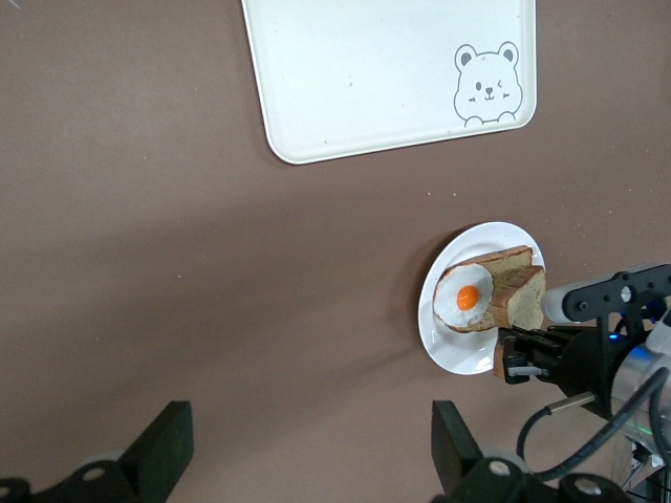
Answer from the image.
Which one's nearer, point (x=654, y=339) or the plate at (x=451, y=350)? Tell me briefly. point (x=654, y=339)
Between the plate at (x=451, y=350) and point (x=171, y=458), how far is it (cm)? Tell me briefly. Estimated: 49.9 cm.
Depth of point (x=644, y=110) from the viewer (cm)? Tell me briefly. About 65.9 cm from the camera.
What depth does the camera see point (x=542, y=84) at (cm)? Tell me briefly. It's 56.7 cm away.
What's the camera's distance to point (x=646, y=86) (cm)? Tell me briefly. 64.9 cm or so.
